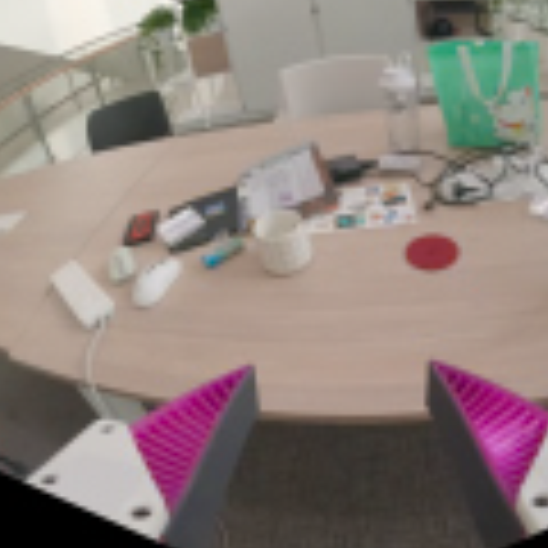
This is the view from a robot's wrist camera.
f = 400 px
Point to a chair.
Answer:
[130, 121]
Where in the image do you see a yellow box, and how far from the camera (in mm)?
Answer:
not in view
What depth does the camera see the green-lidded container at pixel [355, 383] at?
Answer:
green-lidded container not found
